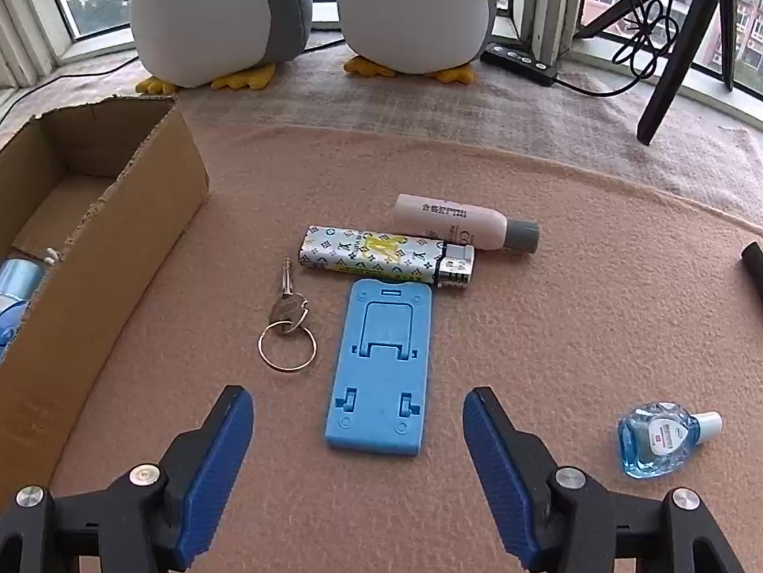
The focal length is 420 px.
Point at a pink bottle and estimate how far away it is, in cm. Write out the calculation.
Location: (463, 221)
Opposite edges: (390, 211), (538, 240)
Span in the image = sqrt((538 - 390)^2 + (240 - 211)^2) = 151 px
Actual span: about 7.3 cm
Distance = focal length * actual span / span in the image = 420 * 7.3 / 151 = 20.3 cm
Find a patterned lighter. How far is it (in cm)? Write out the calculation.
Location: (382, 253)
Opposite edges: (301, 245), (471, 268)
Span in the image = sqrt((471 - 301)^2 + (268 - 245)^2) = 172 px
Actual span: about 8.0 cm
Distance = focal length * actual span / span in the image = 420 * 8.0 / 172 = 19.5 cm
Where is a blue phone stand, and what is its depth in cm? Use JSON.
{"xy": [382, 364], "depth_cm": 16.7}
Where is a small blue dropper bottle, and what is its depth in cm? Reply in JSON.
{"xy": [660, 435], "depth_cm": 12.4}
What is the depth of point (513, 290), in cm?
18.7
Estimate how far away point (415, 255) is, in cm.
19.0
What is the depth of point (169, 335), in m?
0.19
